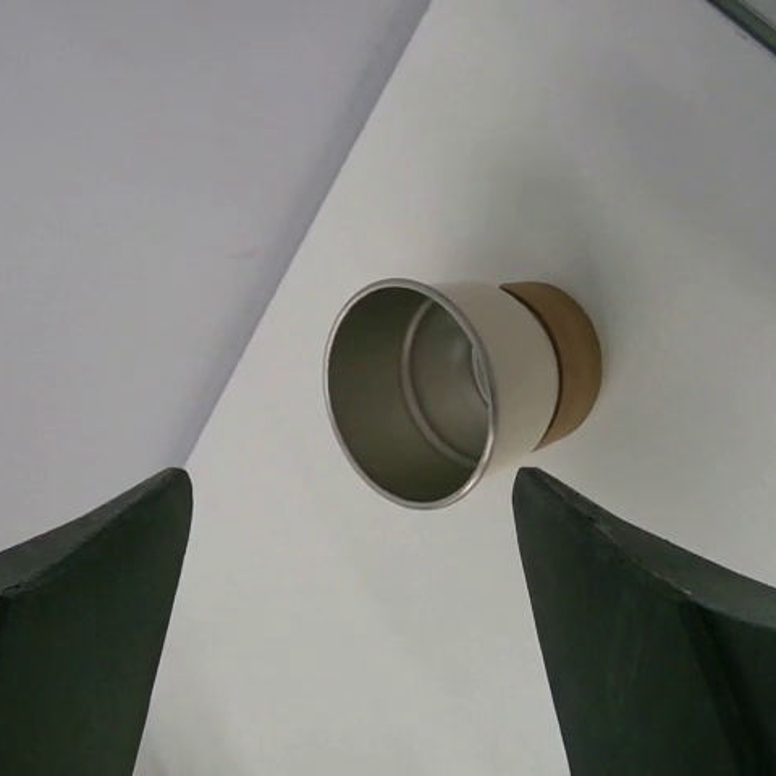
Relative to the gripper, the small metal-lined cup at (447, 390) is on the right.
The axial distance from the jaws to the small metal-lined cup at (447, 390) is 8.9cm.
